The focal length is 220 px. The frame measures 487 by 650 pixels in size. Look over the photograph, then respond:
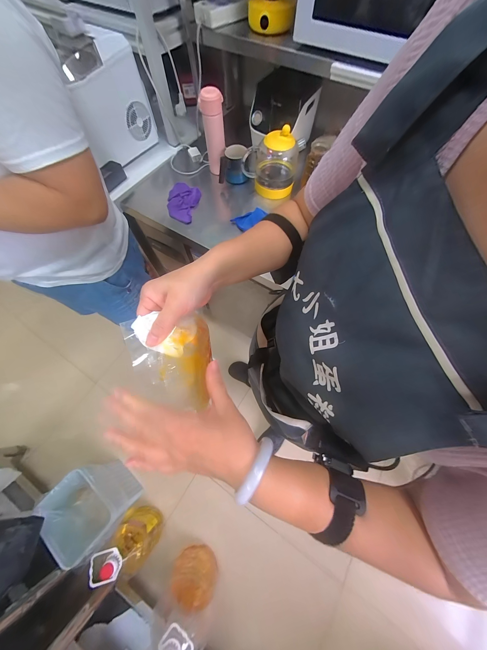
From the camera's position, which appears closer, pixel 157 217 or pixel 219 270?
pixel 219 270

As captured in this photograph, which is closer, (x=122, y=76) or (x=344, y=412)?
(x=344, y=412)

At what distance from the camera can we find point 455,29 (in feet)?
0.42

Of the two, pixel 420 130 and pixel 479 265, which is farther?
pixel 420 130

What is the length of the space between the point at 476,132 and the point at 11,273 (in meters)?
0.80

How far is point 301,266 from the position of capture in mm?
287

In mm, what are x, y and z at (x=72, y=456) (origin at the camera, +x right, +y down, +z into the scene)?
(-1009, 776, 1270)

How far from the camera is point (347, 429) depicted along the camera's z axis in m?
0.23

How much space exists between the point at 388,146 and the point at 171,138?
3.760ft

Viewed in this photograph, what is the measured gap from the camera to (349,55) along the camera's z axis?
531 mm

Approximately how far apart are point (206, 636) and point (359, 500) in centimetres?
116.5

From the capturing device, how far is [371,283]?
0.19m

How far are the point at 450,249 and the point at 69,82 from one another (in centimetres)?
107.2

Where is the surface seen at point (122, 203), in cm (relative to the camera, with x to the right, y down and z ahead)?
(-46.9, -47.0, 83.1)

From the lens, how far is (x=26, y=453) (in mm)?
1197

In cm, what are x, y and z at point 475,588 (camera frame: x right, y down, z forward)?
(18.3, 20.7, 16.9)

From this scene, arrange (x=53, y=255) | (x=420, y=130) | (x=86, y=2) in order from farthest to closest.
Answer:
(x=86, y=2)
(x=53, y=255)
(x=420, y=130)

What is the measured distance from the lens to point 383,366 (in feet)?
0.63

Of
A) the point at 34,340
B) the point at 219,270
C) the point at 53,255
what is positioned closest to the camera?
the point at 219,270

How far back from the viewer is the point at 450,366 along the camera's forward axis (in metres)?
0.15

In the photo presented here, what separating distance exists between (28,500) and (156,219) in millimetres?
1347

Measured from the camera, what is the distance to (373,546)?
20.2 centimetres

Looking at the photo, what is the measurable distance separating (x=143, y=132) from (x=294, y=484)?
121.1cm
